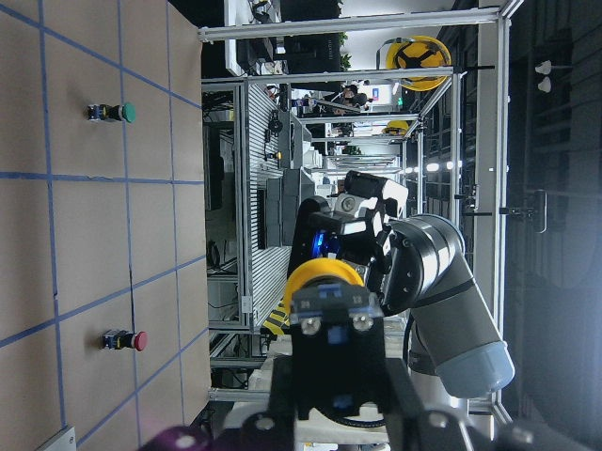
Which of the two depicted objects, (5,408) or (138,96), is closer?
(5,408)

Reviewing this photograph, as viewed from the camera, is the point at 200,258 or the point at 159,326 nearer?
the point at 159,326

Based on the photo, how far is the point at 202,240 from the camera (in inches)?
55.72

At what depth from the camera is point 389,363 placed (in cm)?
14.8

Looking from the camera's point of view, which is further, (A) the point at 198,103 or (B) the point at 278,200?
(B) the point at 278,200

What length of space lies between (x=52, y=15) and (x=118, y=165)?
0.305m

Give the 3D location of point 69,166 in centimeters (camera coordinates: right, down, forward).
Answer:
(-41.4, -10.7, 76.9)

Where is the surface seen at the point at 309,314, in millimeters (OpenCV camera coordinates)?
(2, 28, 139)

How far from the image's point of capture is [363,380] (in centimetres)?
13.9

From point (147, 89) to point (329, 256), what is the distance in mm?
888

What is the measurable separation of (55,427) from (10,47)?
0.611 metres

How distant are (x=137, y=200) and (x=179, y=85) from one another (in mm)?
405

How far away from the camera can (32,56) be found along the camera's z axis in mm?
682

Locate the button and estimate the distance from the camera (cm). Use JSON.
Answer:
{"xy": [140, 341], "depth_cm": 86.6}

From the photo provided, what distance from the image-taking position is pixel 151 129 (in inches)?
42.20

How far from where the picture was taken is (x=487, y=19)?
1.247m

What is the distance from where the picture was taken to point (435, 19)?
126.3 cm

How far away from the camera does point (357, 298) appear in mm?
147
